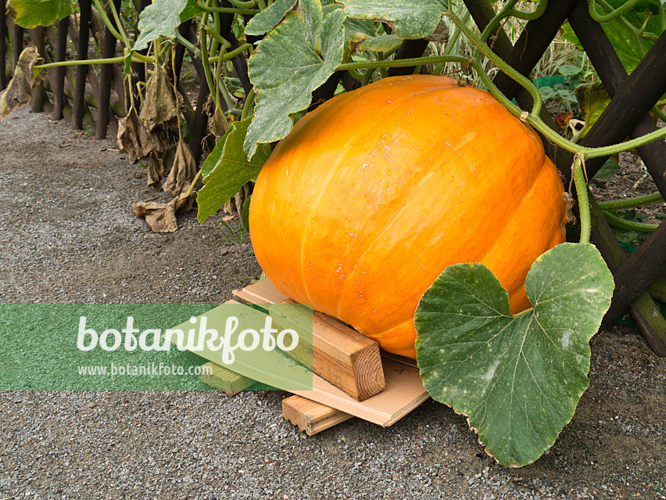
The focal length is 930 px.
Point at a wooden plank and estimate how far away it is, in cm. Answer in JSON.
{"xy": [331, 347], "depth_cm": 150.5}
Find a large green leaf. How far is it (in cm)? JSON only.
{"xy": [513, 347], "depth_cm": 132.4}
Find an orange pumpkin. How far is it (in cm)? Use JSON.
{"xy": [403, 201], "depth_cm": 142.2}
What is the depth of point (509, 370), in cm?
131.9
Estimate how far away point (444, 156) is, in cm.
144.3
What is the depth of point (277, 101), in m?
1.457
